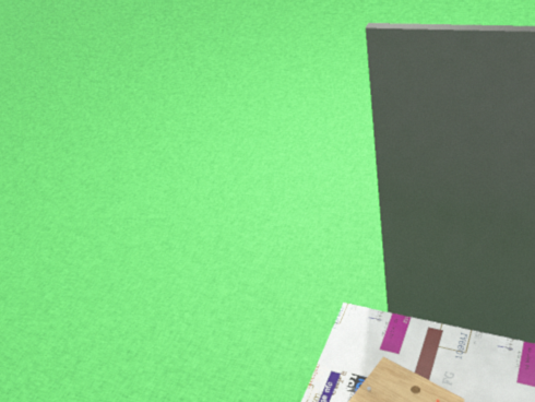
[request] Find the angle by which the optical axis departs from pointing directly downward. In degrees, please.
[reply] 51
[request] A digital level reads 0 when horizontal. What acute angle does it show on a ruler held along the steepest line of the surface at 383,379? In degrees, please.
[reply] 0
